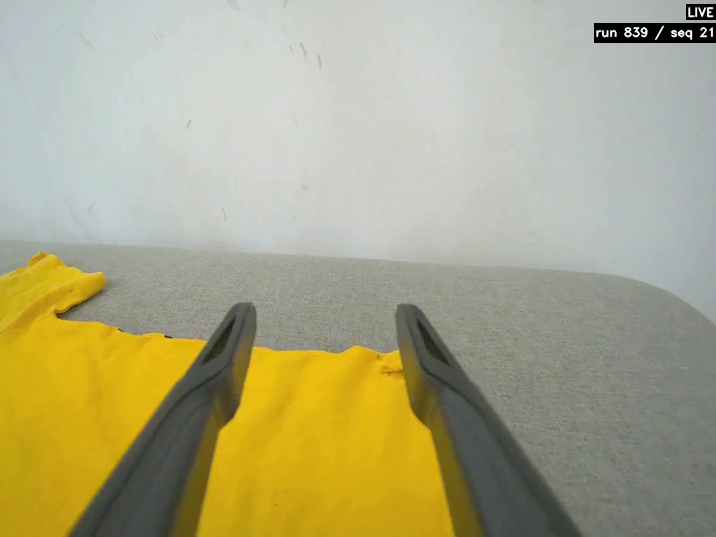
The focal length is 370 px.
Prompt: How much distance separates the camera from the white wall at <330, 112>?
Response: Measured from the camera, the white wall at <330, 112> is 18.6 inches away.

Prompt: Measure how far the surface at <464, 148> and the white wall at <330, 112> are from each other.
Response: The real-world distance between the surface at <464, 148> and the white wall at <330, 112> is approximately 6.8 inches.

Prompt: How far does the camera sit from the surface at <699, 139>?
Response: The range from the camera to the surface at <699, 139> is 17.7 inches.

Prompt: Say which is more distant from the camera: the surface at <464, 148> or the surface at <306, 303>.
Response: Checking the surface at <464, 148> against the surface at <306, 303>, the farther from the camera turns out to be the surface at <464, 148>.

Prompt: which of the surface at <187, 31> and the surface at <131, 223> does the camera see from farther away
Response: Looking at the surface at <187, 31> and the surface at <131, 223>, the one further back is the surface at <131, 223>.

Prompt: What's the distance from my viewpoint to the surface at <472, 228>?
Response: From the lens, the surface at <472, 228> is about 20.3 inches away.

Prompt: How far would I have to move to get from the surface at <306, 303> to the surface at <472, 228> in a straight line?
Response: The distance of the surface at <306, 303> from the surface at <472, 228> is about 11.5 inches.

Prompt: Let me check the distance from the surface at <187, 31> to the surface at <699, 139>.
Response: A straight line from the surface at <187, 31> to the surface at <699, 139> would be 24.2 inches long.

